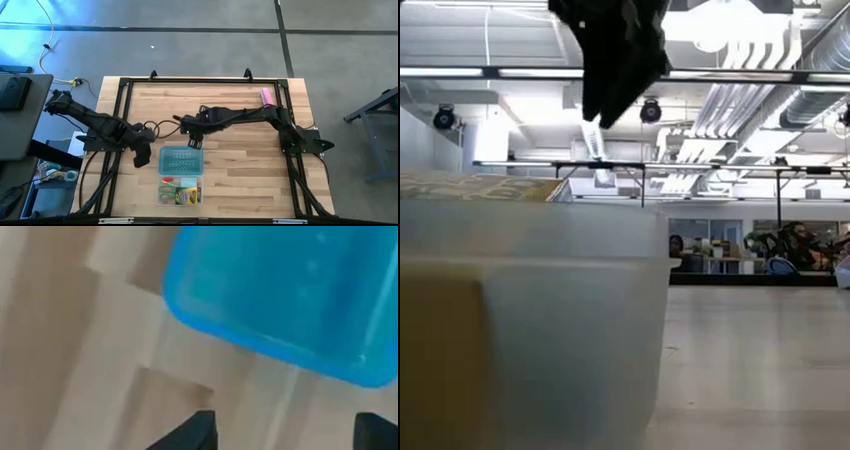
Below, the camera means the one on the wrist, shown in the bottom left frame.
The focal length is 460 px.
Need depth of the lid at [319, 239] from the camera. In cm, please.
Approximately 26.8 centimetres
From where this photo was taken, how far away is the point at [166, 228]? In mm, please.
Approximately 264 millimetres
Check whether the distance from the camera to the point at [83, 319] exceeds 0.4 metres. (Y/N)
N
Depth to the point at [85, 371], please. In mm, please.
Approximately 261 millimetres
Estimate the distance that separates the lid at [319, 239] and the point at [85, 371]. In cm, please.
Approximately 15.6 centimetres
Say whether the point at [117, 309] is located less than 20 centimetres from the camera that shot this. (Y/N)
N
